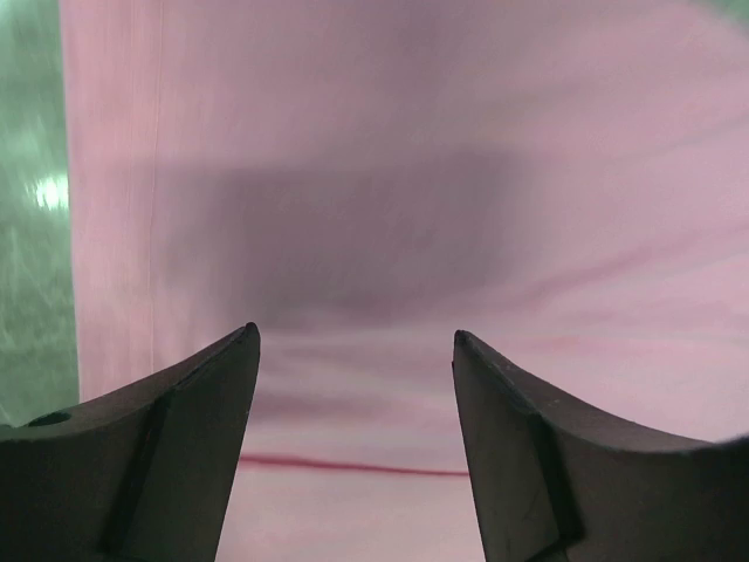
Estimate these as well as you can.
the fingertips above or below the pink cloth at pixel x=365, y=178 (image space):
Below.
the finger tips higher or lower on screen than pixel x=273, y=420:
Higher.
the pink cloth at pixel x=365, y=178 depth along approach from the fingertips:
36 millimeters.
